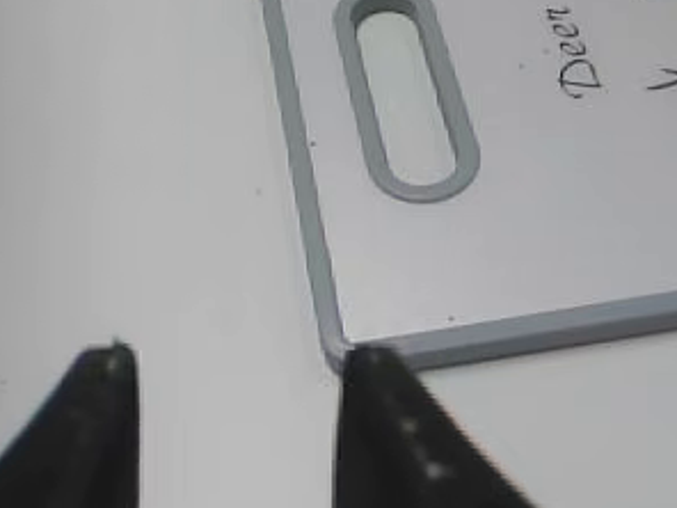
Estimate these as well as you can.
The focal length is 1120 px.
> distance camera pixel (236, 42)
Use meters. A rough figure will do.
Maybe 0.45m.
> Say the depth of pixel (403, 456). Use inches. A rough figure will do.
Somewhere near 4in.
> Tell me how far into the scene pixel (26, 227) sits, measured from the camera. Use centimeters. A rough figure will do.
The depth is 41cm.
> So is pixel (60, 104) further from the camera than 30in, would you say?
no
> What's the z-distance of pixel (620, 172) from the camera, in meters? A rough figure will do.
Maybe 0.40m.
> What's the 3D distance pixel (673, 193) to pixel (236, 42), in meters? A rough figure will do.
Roughly 0.18m in a straight line.
